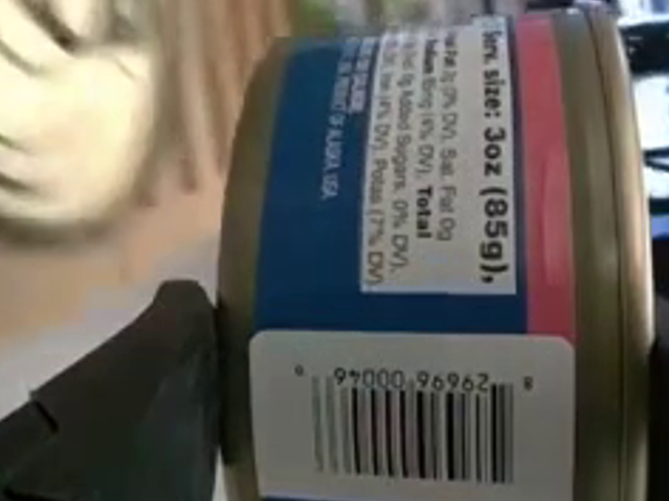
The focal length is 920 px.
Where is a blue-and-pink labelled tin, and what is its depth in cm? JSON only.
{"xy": [432, 326], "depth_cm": 8.7}
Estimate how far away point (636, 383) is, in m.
0.09
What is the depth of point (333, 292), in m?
0.09
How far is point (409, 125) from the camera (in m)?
0.09
